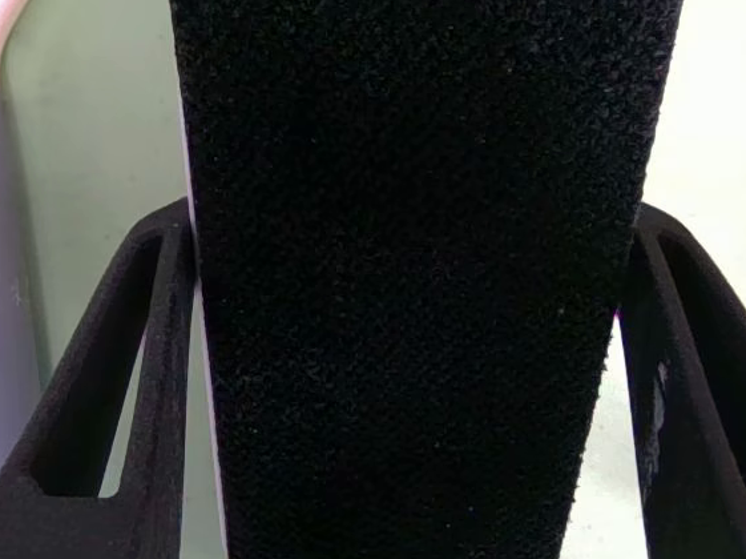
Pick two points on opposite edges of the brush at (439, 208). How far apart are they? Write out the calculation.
Real span ≈ 5.4 cm
Opposite edges: (190, 208), (636, 208)
Span in pixels = 636 − 190 = 446 px
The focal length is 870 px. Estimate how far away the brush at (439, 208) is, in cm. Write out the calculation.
Distance = focal length × real span / span in pixels = 870 × 5.4 / 446 = 10.5 cm
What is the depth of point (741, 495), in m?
0.083
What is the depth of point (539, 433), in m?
0.121
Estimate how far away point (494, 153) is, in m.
0.101
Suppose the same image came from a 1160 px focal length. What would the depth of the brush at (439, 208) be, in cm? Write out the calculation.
Distance = focal length × real span / span in pixels = 1160 × 5.4 / 446 = 14.0 cm
